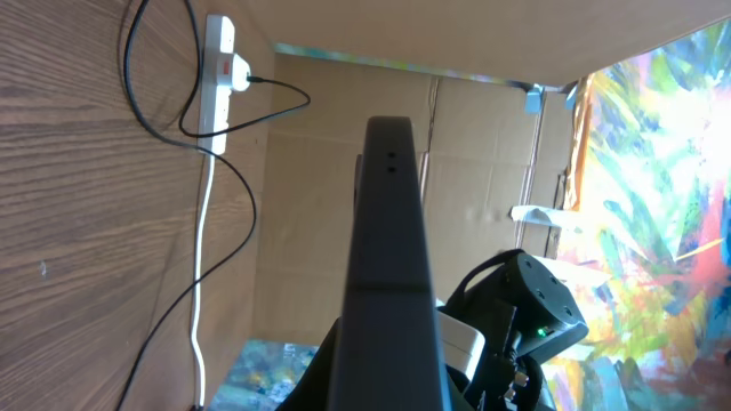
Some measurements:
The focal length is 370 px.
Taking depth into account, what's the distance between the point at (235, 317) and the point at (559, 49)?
905 millimetres.
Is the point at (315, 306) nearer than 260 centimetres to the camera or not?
Yes.
